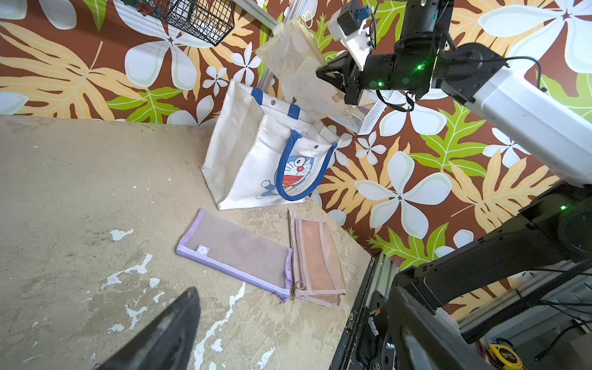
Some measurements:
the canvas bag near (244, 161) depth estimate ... 0.441 m.
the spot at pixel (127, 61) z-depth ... 0.488 m.
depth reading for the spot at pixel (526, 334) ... 0.576 m.
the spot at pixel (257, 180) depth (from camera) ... 0.489 m.
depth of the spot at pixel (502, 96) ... 0.290 m.
